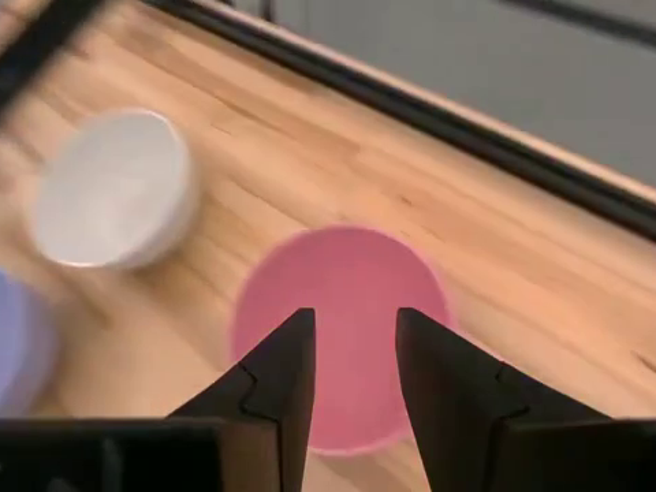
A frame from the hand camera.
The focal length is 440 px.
### What's the camera depth reading for point (290, 125)? Give it in millimeters.
444 mm

### Is point (280, 94) less than 300 mm from the camera?
nope

### Point (71, 213) — depth? Give it in millimeters.
406 mm

### Tell me how far into the scene point (622, 90) sits, measured from the camera. Give it in millimeters.
1269 mm

### What's the distance between point (366, 280) and point (280, 94)? Give it in millimeters.
237 mm

### Is point (366, 280) or is point (401, 123) the farther one from the camera?
point (401, 123)

### I'd like the distance from the camera to point (231, 97). Give it in millimeters.
476 mm

